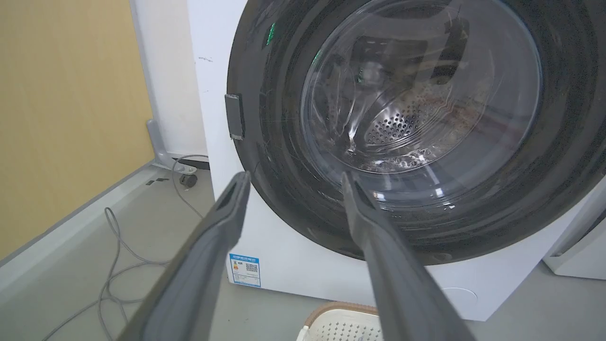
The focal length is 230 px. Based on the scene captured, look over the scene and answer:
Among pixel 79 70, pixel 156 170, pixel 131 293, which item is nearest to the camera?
pixel 131 293

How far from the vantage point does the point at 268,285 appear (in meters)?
0.55

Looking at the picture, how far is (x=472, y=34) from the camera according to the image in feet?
0.89

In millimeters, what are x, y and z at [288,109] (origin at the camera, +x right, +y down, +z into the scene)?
(-17, -80, 329)

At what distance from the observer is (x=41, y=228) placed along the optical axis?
24.35 inches

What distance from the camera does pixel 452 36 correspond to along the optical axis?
0.28 metres

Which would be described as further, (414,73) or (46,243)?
(46,243)

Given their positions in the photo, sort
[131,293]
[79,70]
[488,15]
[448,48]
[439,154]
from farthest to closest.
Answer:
1. [79,70]
2. [131,293]
3. [439,154]
4. [448,48]
5. [488,15]

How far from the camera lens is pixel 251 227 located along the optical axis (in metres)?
0.45

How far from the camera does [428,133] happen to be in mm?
361

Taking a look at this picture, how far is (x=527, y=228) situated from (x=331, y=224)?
0.28 m

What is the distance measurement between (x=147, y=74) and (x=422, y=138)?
1.00m

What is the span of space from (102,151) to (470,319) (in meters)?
1.17

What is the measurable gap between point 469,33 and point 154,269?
83.8cm

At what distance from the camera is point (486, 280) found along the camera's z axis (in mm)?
431

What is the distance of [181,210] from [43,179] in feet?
1.26

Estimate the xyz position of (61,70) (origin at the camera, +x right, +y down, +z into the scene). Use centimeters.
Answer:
(-65.6, -26.3, 60.3)

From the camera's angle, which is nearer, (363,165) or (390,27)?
(390,27)

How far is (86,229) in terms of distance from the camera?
0.75m

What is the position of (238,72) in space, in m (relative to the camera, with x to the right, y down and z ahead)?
(-0.074, -0.113, 0.280)

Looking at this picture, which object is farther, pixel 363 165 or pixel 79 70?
pixel 79 70

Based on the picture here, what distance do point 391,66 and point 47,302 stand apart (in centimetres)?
91.6

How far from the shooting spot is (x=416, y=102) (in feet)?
1.12
